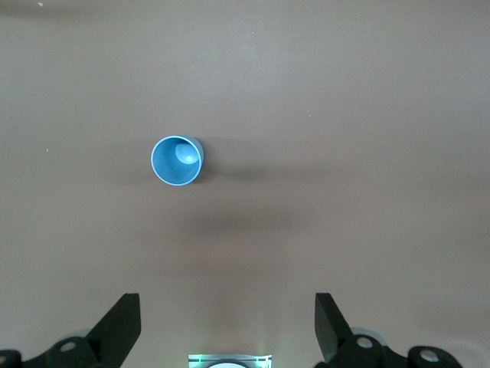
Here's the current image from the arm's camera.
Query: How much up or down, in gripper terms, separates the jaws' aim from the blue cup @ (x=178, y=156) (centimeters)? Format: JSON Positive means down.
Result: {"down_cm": -8.5}
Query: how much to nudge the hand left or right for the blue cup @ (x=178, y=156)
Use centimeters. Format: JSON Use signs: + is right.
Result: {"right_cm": -12.1}
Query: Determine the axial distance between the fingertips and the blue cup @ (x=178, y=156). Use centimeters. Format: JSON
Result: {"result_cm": 40.3}
